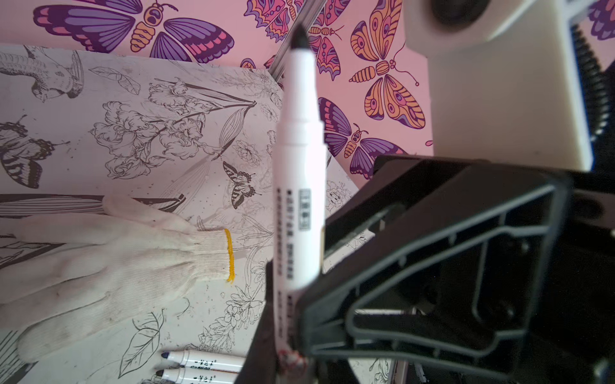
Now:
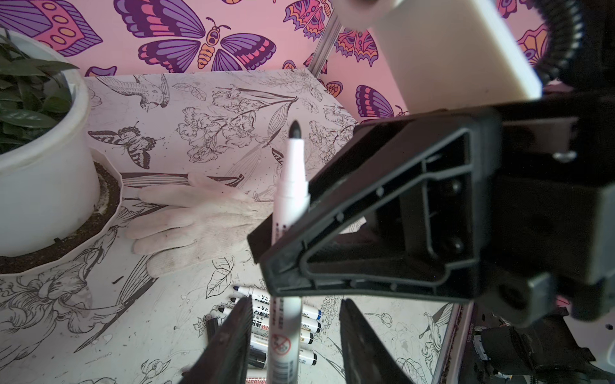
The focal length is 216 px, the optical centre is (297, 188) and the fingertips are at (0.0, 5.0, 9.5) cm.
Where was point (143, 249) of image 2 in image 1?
[13, 320]
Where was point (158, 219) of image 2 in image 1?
[46, 266]
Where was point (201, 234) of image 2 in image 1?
[118, 283]
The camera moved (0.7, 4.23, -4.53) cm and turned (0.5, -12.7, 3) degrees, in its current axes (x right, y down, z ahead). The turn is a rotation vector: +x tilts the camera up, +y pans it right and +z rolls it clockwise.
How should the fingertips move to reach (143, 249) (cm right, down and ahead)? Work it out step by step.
Match in image 1: (13, 320)
Lens distortion: small
With the camera's turn undone = (13, 320) rotated by (-0.5, 12.7, -3) degrees = (120, 305)
Disparity in y = 305 - 249 = 56 px
Pixels from centre = 305 - 188 = 117 px
Depth = (focal length * move down - pixels from centre * move ahead) / disparity = (216 * 4.23 - 117 * (-4.53)) / 56 = (913.68 - (-530.01)) / 56 = 1443.69 / 56 = 25.8 cm
Right of the camera ≈ -18.4 cm
Down from the camera ≈ 6.9 cm
From the fingertips = (right, down, depth) - fingertips = (-18.4, 6.9, 25.8) - (0.0, 5.0, 9.5) = (-18.4, 1.9, 16.3) cm
Between the fingers? no
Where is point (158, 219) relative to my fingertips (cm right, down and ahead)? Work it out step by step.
Match in image 1: (46, 266)
Lens distortion: small
With the camera's turn undone = (46, 266) rotated by (-0.5, 12.7, -3) degrees = (139, 263)
Disparity in y = 263 - 219 = 44 px
Pixels from centre = 263 - 188 = 75 px
Depth = (focal length * move down - pixels from centre * move ahead) / disparity = (216 * 4.23 - 75 * (-4.53)) / 44 = (913.68 - (-339.75)) / 44 = 1253.43 / 44 = 28.5 cm
Right of the camera ≈ -18.3 cm
Down from the camera ≈ 3.8 cm
From the fingertips = (right, down, depth) - fingertips = (-18.3, 3.8, 28.5) - (0.0, 5.0, 9.5) = (-18.3, -1.2, 19.0) cm
Between the fingers? no
